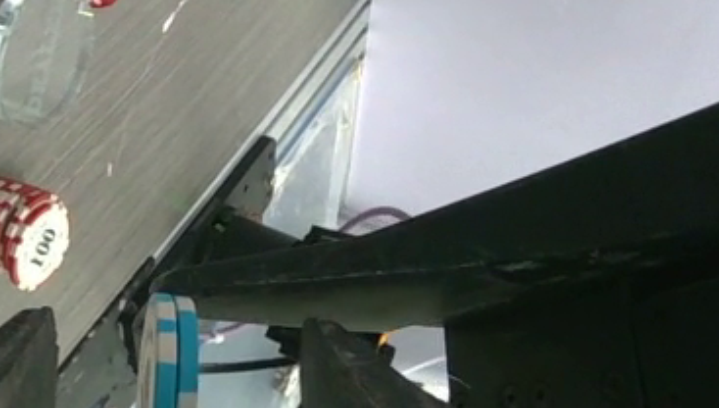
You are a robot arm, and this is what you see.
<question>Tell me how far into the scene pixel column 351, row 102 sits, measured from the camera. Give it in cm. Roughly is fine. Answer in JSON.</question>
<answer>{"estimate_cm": 85}</answer>
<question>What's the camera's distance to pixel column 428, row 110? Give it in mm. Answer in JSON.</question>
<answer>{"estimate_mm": 851}</answer>
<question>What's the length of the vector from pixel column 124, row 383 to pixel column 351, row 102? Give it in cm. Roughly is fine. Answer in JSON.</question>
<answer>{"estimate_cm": 40}</answer>
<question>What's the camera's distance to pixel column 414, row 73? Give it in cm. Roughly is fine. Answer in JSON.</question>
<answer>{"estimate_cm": 83}</answer>
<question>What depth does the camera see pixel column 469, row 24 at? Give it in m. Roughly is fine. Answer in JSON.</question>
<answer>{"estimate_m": 0.77}</answer>
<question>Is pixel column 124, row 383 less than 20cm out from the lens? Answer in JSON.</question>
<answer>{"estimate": false}</answer>
